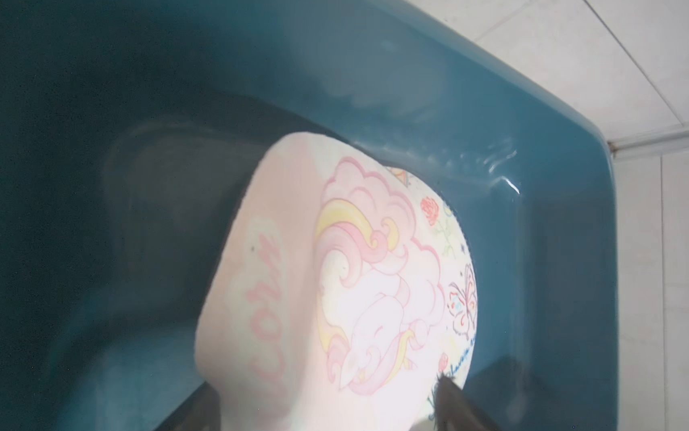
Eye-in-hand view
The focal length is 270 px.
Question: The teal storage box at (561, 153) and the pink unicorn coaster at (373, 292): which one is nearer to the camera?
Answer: The pink unicorn coaster.

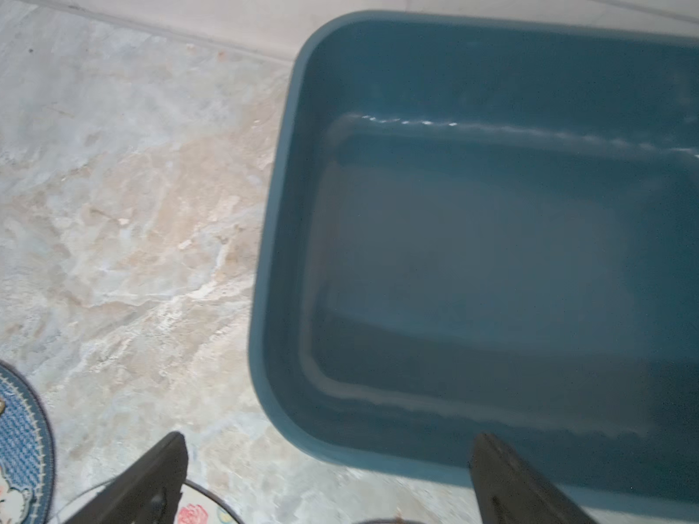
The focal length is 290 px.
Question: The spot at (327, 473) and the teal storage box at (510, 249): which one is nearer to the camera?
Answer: The spot at (327, 473).

